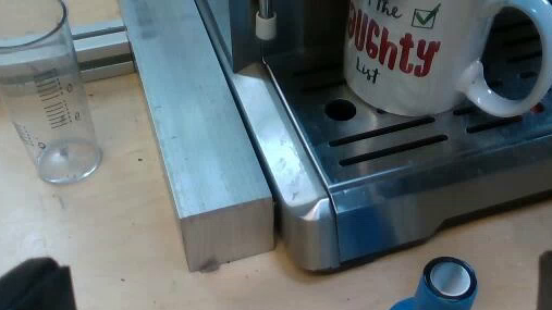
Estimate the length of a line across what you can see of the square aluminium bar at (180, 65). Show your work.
Physical span ≈ 5.0 cm
Opposite edges: (140, 76), (215, 56)
Span in the image = √((215 − 140)² + (76 − 56)²) = 78 px
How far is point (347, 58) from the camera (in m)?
0.390
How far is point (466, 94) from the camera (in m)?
0.379
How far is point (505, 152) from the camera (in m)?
0.371
